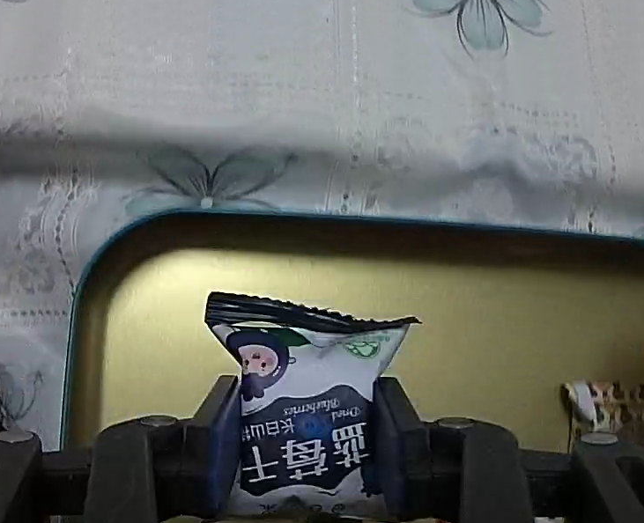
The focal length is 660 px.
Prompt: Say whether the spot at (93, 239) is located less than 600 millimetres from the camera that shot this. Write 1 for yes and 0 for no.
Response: 1

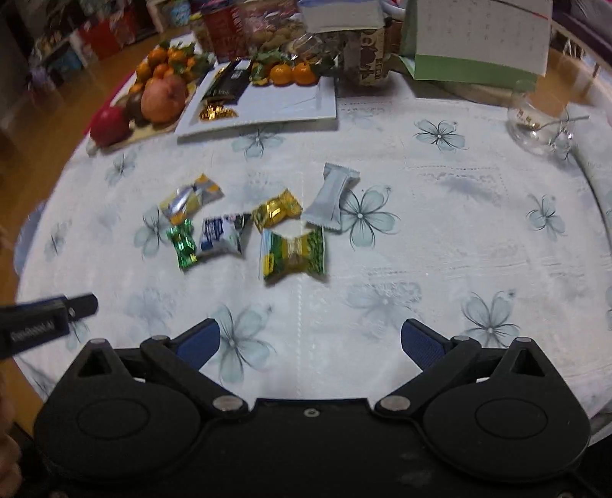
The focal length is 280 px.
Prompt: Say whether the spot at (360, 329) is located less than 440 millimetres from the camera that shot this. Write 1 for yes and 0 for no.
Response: 1

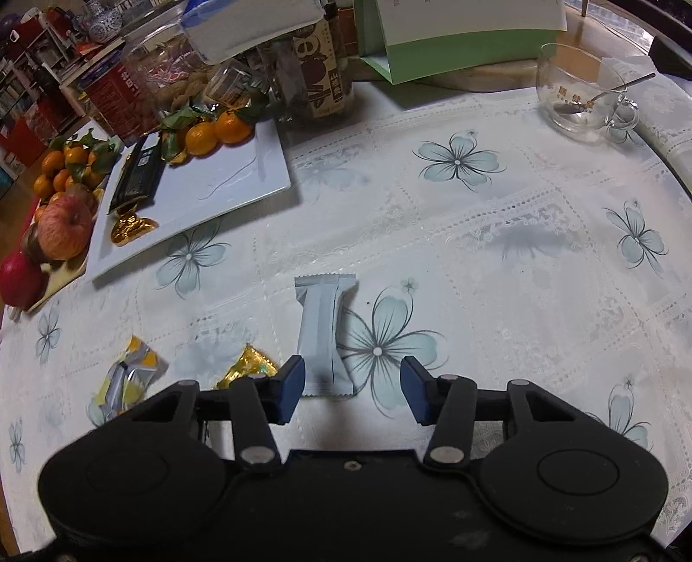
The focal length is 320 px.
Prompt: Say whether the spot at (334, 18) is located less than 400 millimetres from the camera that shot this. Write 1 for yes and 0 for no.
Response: 1

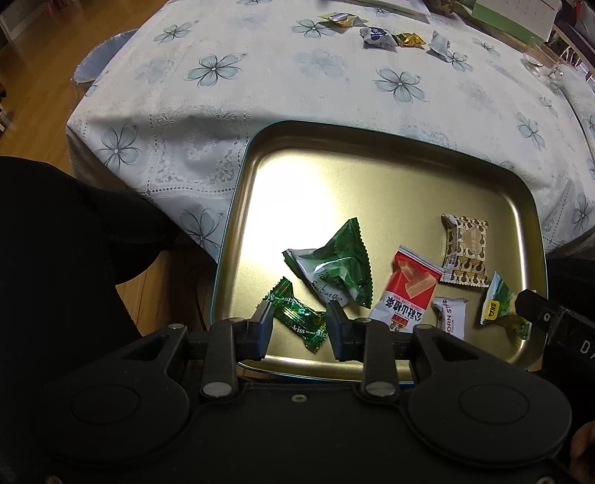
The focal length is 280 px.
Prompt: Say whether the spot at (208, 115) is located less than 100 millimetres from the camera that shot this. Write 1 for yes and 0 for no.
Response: 0

